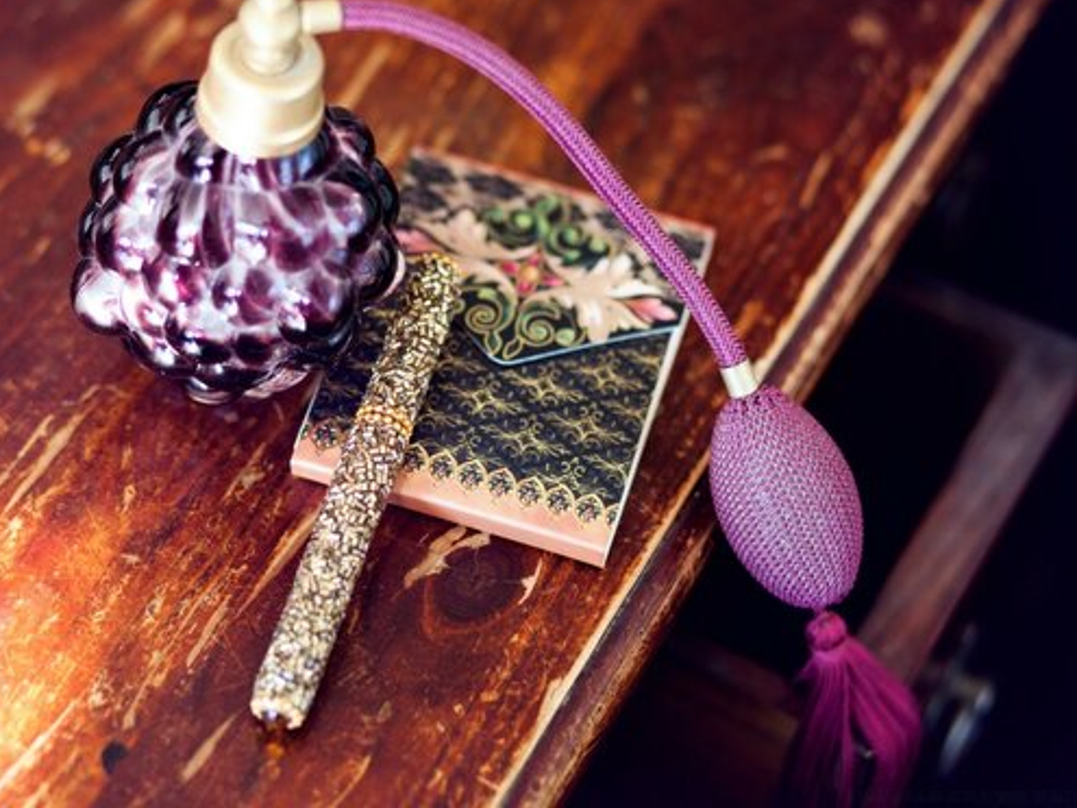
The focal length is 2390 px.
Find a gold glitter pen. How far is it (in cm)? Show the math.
Location: (357, 499)
Opposite edges: (270, 726), (444, 260)
Size in pixels = √((444 − 270)² + (726 − 260)²) = 497 px
True size ≈ 12.1 cm
Depth = focal length × true size / size in pixels = 2390 × 12.1 / 497 = 58.2 cm
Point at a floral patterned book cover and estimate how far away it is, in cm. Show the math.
Location: (523, 360)
Opposite edges: (497, 534), (545, 181)
Size in pixels = √((545 − 497)² + (534 − 181)²) = 356 px
True size ≈ 9.4 cm
Depth = focal length × true size / size in pixels = 2390 × 9.4 / 356 = 63.1 cm
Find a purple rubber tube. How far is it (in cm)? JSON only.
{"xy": [568, 142], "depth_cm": 57.6}
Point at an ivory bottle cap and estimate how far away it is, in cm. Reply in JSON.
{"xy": [266, 75], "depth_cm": 53.9}
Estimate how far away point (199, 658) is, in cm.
57.9
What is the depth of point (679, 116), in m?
0.729
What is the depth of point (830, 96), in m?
0.741
